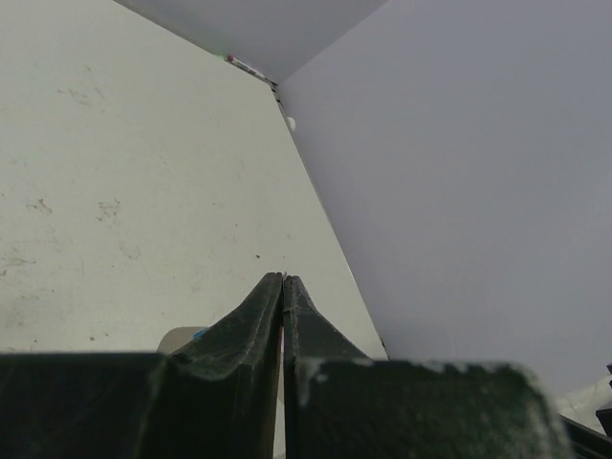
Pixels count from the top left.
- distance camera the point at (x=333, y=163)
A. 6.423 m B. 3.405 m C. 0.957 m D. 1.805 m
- C
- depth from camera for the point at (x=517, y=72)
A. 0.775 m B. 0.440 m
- A
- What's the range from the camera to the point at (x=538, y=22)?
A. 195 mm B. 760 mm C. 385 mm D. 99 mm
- B
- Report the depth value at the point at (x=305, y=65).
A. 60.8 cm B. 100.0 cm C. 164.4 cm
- B
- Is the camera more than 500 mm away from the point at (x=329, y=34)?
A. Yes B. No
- A
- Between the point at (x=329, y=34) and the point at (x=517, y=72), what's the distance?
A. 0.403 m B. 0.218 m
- A
